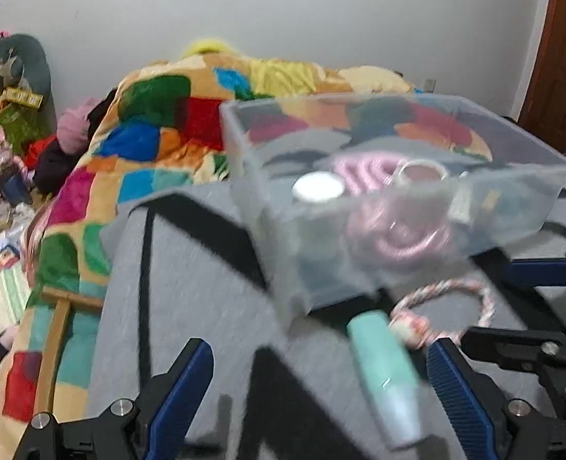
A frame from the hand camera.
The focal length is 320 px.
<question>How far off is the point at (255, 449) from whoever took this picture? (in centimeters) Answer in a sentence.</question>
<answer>By my estimate, the point at (255, 449) is 11.6 centimeters from the camera.</answer>
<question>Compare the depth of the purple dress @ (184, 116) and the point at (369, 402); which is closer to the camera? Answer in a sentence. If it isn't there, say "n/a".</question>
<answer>n/a</answer>
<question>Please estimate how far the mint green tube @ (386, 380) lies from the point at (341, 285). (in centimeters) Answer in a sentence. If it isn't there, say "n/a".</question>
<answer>Measured in 3D, the distance from the mint green tube @ (386, 380) to the point at (341, 285) is 5.8 centimeters.</answer>
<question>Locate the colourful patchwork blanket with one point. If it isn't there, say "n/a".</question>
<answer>(155, 131)</answer>
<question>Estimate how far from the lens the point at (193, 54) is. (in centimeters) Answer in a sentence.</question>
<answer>The point at (193, 54) lies at roughly 139.7 centimeters from the camera.</answer>
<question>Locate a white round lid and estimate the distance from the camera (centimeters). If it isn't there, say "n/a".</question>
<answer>(318, 187), 17.8 centimeters</answer>
